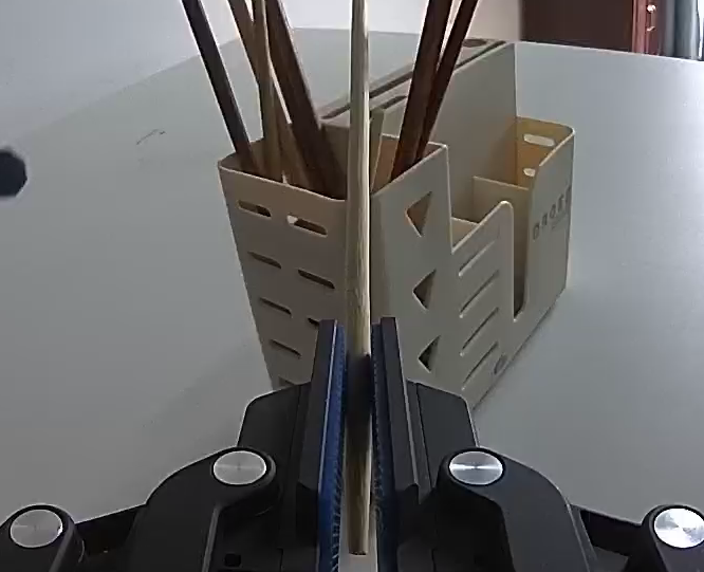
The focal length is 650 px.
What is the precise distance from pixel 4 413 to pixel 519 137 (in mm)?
380

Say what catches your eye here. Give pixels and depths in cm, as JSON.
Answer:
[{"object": "counter", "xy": [688, 154], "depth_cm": 55.8}, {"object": "holder", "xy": [403, 239], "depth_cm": 24.1}]

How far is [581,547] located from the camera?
0.071 metres

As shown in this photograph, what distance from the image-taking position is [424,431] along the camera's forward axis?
0.329 feet

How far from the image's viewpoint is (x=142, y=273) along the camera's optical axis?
1.681 ft

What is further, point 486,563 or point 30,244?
point 30,244

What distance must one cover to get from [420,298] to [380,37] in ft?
2.720

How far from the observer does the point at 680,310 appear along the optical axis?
1.284ft

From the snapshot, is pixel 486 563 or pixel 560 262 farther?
pixel 560 262

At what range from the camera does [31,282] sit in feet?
1.701

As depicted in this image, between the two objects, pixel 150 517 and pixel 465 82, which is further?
pixel 465 82

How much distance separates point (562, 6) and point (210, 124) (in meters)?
1.847

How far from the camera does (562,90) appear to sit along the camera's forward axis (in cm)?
72.1

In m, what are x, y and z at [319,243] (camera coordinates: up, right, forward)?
(0.015, -0.012, 0.236)

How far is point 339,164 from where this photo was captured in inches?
10.59

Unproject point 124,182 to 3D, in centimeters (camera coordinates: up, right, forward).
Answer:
(10.5, -24.3, 65.7)

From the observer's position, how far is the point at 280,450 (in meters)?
0.098

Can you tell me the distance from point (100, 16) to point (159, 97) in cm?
20.5
